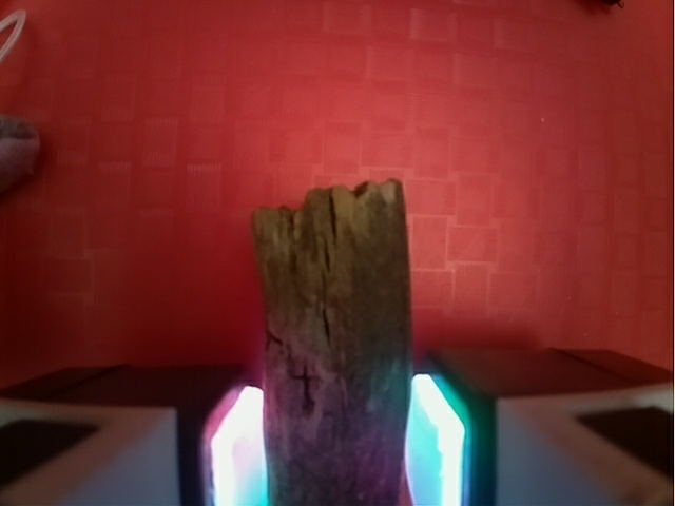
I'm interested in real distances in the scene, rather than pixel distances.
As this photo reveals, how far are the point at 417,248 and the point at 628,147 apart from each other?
5.1cm

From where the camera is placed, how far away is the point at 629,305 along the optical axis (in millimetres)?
66

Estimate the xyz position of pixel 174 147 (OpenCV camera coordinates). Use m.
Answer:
(-0.026, -0.020, 0.060)

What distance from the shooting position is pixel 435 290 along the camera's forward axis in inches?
2.50

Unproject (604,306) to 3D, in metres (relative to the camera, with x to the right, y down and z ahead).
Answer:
(0.057, 0.010, 0.066)

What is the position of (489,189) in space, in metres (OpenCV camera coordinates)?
(0.031, -0.013, 0.064)

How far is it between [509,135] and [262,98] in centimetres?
4.7

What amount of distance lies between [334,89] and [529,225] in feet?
0.15

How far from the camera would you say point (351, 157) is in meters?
0.06

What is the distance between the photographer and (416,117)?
2.47 inches

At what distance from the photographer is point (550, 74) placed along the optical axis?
64 millimetres

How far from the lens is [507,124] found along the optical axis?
64mm

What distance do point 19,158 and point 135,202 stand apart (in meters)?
0.02

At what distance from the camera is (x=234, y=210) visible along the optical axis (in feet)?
0.20

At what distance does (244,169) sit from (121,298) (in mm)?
32

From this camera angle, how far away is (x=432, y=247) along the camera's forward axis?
0.06 metres

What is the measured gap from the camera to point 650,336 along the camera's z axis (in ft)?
0.22

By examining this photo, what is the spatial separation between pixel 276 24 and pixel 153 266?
0.05 metres
